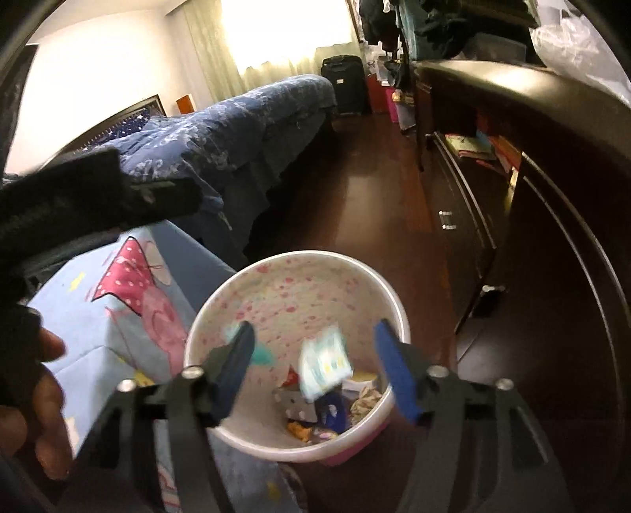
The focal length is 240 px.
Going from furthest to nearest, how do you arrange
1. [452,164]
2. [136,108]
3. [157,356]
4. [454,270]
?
[136,108] > [454,270] > [452,164] > [157,356]

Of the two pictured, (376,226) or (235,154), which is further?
(376,226)

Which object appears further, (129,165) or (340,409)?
(129,165)

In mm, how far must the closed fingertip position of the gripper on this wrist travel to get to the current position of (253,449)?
116

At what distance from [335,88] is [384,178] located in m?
1.636

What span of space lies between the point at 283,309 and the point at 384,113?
2.669m

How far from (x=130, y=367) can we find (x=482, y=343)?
18.79 inches

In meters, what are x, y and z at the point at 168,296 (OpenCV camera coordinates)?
(-0.223, 0.052, 0.314)

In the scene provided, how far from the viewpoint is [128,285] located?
0.217 meters

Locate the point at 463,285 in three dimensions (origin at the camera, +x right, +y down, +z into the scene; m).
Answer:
(0.338, 0.053, 0.482)

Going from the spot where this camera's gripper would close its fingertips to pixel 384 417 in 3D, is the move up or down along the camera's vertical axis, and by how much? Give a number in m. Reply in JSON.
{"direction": "down", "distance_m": 0.076}

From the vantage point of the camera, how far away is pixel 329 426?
1.058 feet

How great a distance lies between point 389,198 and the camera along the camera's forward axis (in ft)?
3.557

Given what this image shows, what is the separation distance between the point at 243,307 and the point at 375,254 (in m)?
0.646

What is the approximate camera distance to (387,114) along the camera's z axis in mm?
2228

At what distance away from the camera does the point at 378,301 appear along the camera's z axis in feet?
0.772

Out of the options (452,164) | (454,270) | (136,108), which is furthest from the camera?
(136,108)

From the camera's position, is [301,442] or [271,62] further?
[271,62]

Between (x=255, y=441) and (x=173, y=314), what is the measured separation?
0.736 feet

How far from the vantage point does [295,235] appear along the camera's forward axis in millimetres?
1019

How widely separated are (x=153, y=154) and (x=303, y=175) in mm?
1031

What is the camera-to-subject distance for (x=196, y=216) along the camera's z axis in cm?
58.2

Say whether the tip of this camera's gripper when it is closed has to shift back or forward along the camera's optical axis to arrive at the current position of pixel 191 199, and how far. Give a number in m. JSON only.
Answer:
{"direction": "back", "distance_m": 0.032}

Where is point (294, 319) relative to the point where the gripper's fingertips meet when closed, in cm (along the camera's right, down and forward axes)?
(-3.4, 4.9, 22.6)

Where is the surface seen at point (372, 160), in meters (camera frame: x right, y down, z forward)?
(0.355, -0.655, 1.427)

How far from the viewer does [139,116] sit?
165.0cm

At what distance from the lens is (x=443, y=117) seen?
62.2cm
